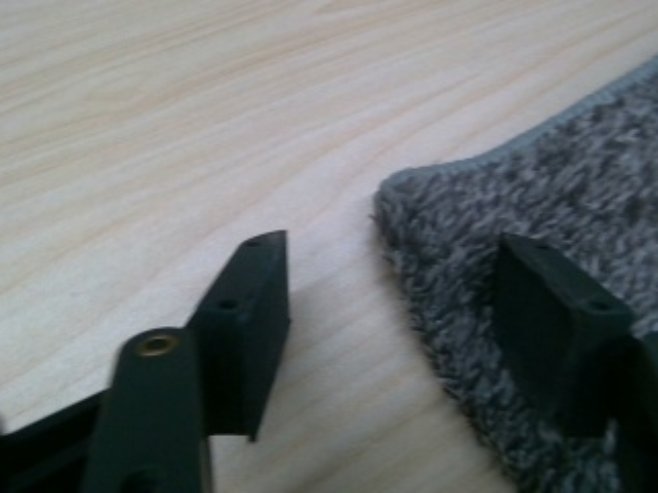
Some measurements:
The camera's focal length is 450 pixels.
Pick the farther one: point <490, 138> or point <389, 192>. point <490, 138>
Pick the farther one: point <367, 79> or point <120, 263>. point <367, 79>
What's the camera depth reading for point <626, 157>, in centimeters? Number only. 10.8
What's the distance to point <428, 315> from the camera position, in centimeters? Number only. 9.7
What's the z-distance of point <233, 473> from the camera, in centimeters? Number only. 9.6
